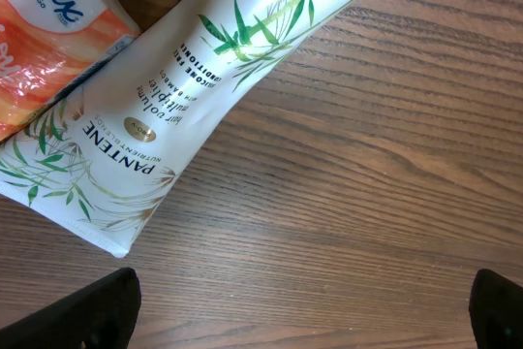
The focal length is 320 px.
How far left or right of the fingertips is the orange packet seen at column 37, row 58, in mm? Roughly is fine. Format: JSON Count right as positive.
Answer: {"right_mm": -97}
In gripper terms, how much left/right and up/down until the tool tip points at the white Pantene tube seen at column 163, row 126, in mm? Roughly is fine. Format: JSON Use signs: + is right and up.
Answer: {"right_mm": -54, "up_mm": 35}
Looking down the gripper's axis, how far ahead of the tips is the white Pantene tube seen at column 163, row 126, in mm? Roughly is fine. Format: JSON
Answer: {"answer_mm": 49}
